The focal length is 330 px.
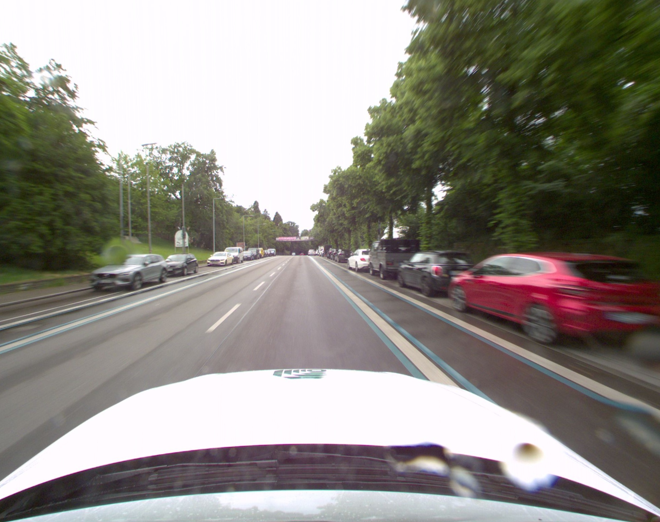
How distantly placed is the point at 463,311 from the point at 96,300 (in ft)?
37.1

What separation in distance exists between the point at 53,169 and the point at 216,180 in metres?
43.9

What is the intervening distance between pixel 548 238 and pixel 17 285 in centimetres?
2442

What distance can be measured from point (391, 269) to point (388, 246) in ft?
3.40

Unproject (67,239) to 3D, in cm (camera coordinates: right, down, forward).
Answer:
(-1340, -109, 1520)

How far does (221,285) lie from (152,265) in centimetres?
430

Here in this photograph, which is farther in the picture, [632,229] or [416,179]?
[416,179]

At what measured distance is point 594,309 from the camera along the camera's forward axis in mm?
5067

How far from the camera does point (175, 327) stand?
249 inches

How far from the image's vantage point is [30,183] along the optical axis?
14.1 m

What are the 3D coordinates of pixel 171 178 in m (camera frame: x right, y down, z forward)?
(-27.43, -13.93, 52.77)

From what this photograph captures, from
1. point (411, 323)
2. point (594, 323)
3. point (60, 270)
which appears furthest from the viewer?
point (60, 270)

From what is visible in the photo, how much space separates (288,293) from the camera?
10.7m

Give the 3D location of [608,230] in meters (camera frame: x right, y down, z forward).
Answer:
(11.99, -1.36, 15.60)

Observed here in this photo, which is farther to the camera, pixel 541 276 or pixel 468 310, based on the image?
pixel 468 310

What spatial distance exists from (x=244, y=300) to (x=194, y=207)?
1944 inches

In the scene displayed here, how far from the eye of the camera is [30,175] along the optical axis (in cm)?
1555

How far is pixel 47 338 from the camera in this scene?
5.60 m

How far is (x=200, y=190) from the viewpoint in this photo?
49.6 metres

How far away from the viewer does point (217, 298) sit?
987 cm

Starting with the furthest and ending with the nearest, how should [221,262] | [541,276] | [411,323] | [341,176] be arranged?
[221,262] > [341,176] > [411,323] > [541,276]

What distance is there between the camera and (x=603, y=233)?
53.8 ft
